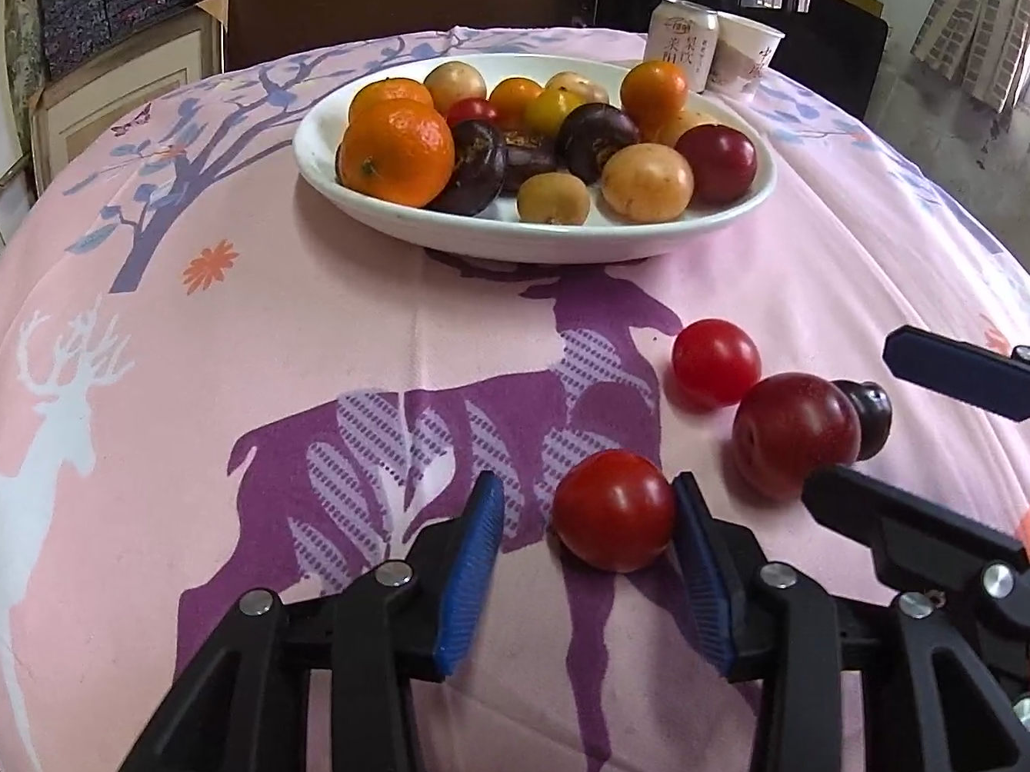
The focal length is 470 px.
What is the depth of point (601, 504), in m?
0.105
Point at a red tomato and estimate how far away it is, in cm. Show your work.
Position in the image: (615, 510)
Opposite edges: (573, 555), (658, 469)
Span in the image = sqrt((658 - 573)^2 + (555 - 469)^2) = 121 px
Physical span ≈ 2.9 cm
Depth = focal length * physical span / span in the image = 470 * 2.9 / 121 = 11.3 cm
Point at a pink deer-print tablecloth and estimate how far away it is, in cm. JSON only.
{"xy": [208, 364], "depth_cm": 13.4}
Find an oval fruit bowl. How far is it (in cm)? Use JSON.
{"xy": [455, 233], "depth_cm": 14.4}
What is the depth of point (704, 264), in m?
0.207
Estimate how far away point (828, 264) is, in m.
0.227
